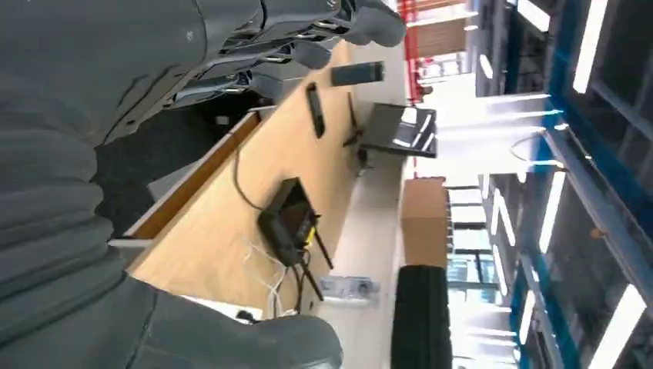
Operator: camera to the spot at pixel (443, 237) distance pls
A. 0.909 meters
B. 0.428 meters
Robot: A
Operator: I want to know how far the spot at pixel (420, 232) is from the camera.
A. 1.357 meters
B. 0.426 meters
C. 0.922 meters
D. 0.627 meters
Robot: C
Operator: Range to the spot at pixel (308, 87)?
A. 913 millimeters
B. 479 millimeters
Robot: A
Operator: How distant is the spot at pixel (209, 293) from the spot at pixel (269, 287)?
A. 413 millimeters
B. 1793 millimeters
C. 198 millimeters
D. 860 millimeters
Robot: C
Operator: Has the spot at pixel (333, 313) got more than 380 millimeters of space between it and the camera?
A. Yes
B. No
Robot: A
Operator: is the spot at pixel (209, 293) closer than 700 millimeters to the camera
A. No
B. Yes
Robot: B
